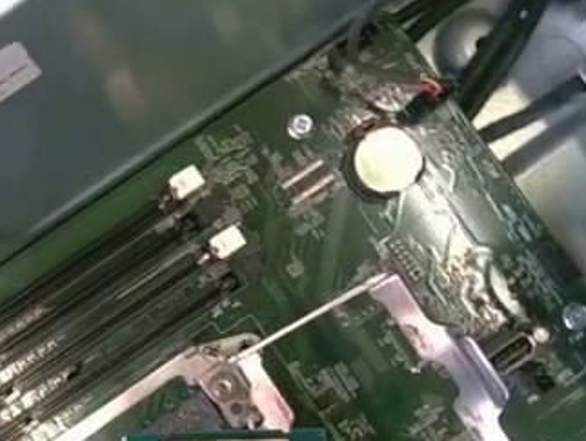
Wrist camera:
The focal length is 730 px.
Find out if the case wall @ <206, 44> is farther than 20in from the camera no
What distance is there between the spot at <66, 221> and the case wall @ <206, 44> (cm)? About 8.2cm.
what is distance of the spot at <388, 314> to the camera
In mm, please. Depth: 228mm.
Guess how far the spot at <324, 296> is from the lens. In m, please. It's about 0.222m away.
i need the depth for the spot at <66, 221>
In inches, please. The depth is 8.4in.
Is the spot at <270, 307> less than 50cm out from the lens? yes
